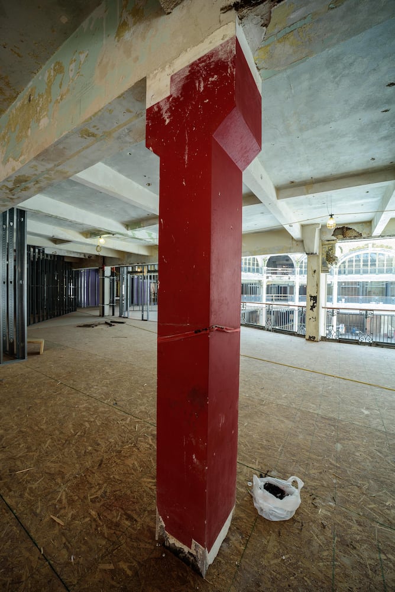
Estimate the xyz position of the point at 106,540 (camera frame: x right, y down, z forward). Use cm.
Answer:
(-54, 145, 139)

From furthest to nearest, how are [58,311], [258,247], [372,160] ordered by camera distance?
[58,311] > [258,247] > [372,160]

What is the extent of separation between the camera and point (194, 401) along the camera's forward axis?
1.20 m

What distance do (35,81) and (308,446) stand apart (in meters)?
4.42

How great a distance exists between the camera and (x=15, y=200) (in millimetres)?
3414

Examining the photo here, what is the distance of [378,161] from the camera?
12.4 ft

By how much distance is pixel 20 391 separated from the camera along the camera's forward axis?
3422 mm

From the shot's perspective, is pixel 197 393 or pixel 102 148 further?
pixel 102 148

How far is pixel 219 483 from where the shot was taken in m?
1.31

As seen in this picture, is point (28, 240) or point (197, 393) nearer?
point (197, 393)

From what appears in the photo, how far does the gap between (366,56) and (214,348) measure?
9.10ft

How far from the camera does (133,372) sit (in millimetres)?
4277

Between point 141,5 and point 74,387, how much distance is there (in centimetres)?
412

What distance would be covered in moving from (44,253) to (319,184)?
11529 millimetres

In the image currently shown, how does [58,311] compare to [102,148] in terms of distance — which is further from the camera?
[58,311]

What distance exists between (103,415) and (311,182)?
17.1ft

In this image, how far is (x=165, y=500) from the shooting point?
1335 millimetres

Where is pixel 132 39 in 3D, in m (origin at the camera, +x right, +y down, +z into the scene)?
(-0.42, -1.66, 1.52)

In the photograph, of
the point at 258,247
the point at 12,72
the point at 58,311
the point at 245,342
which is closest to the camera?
the point at 12,72

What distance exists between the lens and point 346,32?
1272 millimetres

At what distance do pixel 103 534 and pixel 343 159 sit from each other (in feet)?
17.0

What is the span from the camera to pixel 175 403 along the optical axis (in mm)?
1265

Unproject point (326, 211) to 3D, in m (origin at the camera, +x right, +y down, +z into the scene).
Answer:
(3.30, -2.16, 6.04)
